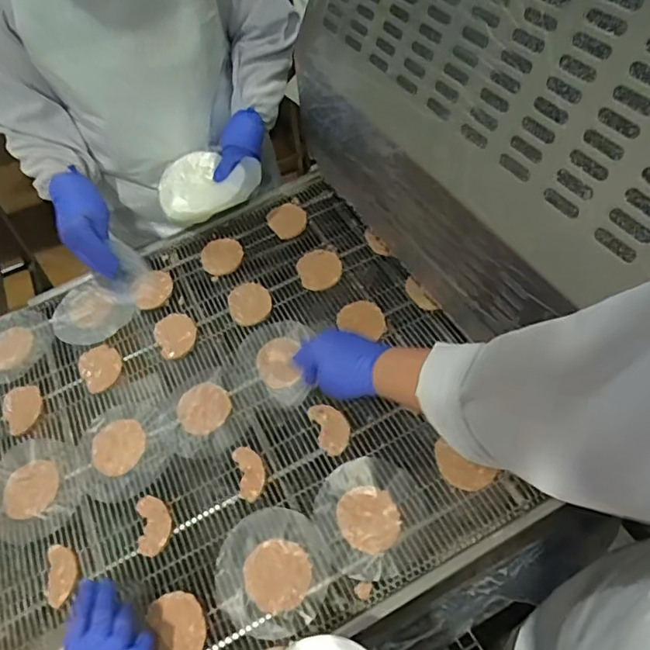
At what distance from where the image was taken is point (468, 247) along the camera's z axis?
1.863 ft

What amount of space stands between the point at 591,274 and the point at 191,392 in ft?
1.59

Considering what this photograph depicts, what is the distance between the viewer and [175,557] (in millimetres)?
596

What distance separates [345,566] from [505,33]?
53.9 cm

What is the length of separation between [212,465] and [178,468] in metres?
0.04

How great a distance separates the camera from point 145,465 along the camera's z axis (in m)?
0.66

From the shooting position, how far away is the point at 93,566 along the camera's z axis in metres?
0.60

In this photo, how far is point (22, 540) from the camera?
2.047ft

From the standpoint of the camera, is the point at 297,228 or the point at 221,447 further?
the point at 297,228

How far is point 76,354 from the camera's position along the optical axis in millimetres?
768

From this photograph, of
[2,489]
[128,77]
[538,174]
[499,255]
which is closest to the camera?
[538,174]

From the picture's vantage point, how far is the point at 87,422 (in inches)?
27.56

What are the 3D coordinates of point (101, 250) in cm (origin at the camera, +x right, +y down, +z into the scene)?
(-32.9, -11.0, 79.9)

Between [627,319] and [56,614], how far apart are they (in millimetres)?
619

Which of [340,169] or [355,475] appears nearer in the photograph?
[355,475]

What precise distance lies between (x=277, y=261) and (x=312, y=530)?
400 mm

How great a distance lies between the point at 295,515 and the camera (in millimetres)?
597

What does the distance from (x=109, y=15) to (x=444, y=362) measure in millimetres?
626

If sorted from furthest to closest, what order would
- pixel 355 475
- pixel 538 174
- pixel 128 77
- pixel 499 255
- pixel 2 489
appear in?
1. pixel 128 77
2. pixel 2 489
3. pixel 355 475
4. pixel 499 255
5. pixel 538 174

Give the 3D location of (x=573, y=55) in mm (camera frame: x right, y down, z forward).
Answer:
(203, -220, 444)

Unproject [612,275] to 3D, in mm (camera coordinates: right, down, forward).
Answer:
(227, -39, 429)

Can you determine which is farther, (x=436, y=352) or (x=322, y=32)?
(x=322, y=32)

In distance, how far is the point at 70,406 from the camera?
72.1 centimetres
